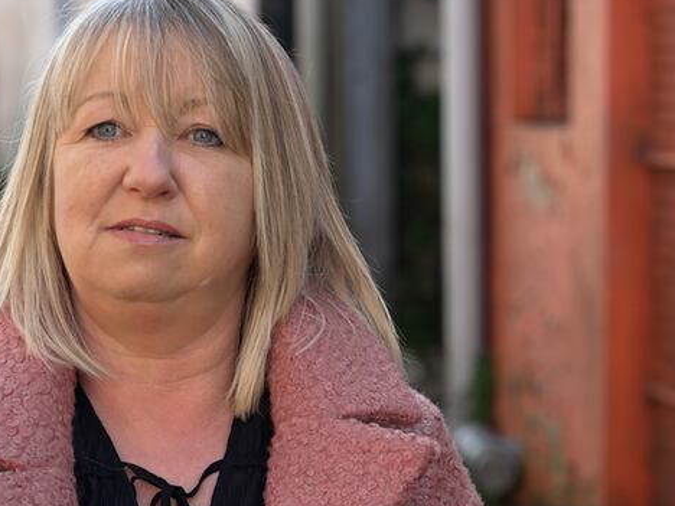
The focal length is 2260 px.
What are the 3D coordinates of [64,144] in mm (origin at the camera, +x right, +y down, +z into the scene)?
(-335, -133, 2764)

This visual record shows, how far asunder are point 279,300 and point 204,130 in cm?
27

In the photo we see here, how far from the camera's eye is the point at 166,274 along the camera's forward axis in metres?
2.73

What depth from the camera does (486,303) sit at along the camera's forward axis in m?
8.79

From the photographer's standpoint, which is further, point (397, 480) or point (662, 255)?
point (662, 255)

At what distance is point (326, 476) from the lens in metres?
2.79

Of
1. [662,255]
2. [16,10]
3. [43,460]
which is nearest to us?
[43,460]

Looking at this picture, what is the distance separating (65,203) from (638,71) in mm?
4842

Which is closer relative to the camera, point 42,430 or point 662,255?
point 42,430

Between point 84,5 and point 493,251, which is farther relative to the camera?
point 493,251

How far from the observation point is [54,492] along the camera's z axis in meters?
2.68

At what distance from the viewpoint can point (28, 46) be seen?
22.3 meters

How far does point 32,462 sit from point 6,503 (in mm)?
68

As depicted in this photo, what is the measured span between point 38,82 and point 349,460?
0.61 metres

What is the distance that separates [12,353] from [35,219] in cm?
18

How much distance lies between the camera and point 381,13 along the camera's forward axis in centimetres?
1101

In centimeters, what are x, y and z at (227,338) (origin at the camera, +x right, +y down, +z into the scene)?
(-14, 11, 292)

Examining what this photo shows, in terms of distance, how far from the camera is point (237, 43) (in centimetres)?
277

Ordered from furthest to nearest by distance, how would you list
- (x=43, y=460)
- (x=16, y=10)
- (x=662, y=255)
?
(x=16, y=10), (x=662, y=255), (x=43, y=460)

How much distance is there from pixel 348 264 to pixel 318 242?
0.17ft

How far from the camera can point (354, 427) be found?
2831 millimetres

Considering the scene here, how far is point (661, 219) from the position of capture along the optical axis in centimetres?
741

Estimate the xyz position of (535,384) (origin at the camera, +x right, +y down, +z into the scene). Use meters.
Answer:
(0.72, 0.48, 8.23)
